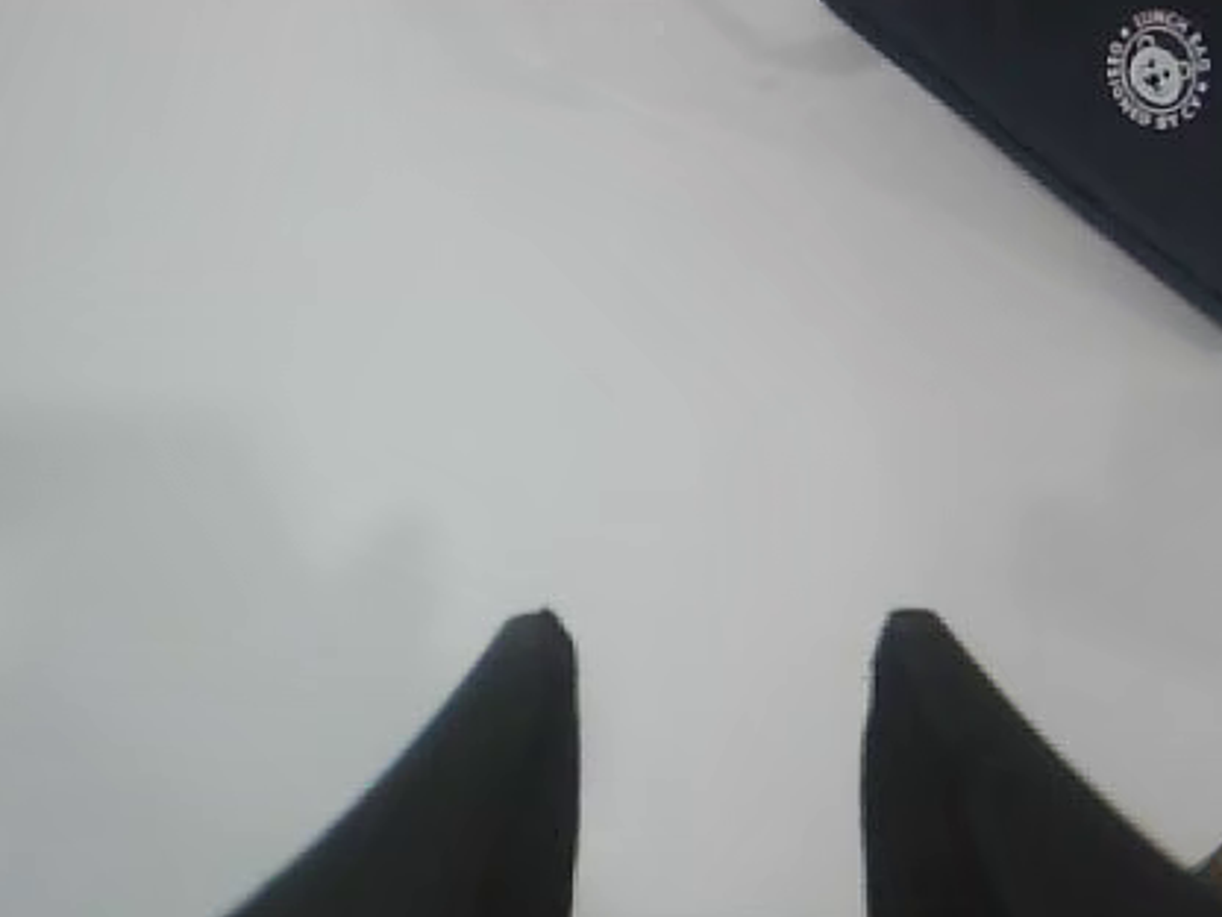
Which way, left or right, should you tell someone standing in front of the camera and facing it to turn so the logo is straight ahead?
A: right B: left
B
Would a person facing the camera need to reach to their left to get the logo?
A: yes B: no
A
